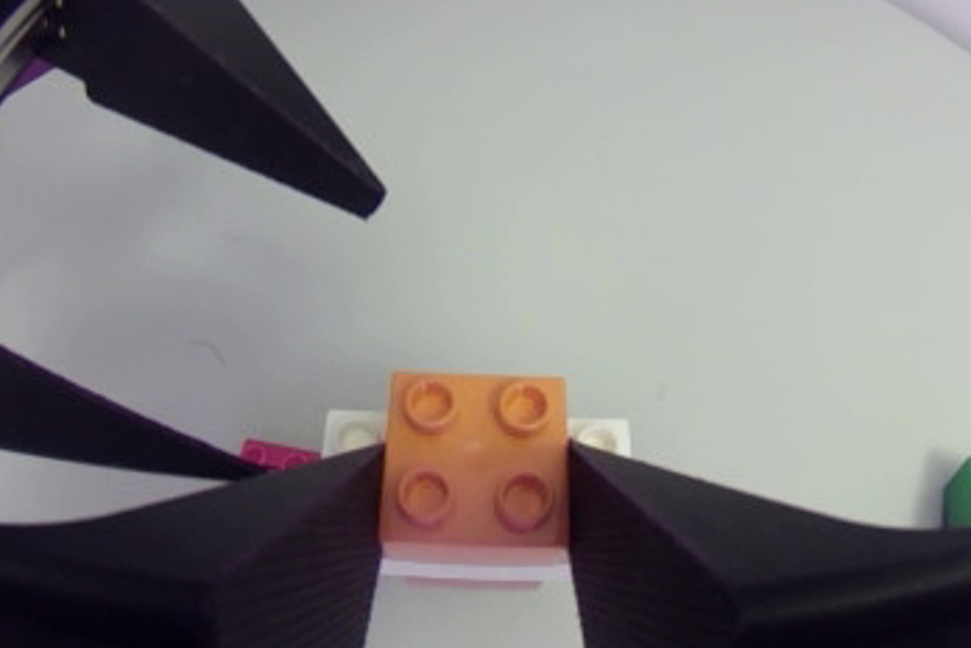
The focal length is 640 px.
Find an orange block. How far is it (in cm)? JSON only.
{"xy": [472, 509], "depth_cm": 10.2}
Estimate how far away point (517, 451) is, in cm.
10.6
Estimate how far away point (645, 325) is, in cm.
24.1
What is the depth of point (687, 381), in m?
0.224
